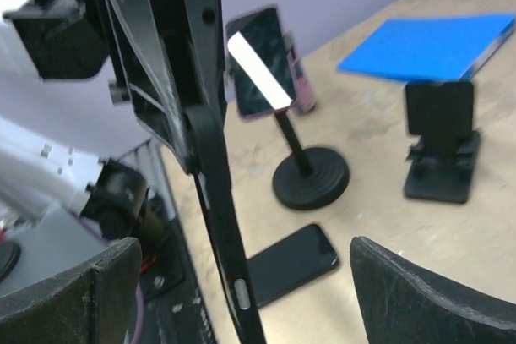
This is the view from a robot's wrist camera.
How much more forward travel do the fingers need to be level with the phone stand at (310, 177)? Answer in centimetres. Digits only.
26
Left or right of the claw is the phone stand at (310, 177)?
right
